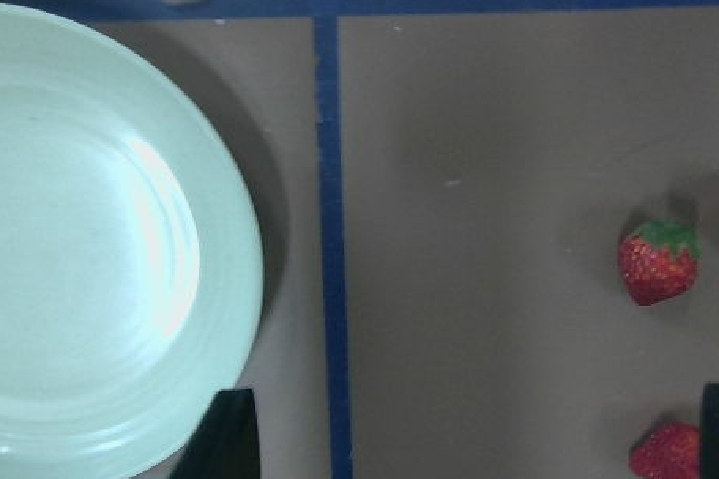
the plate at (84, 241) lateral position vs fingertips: left by 153 millimeters
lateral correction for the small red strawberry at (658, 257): right
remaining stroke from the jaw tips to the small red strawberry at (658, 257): 140 millimeters
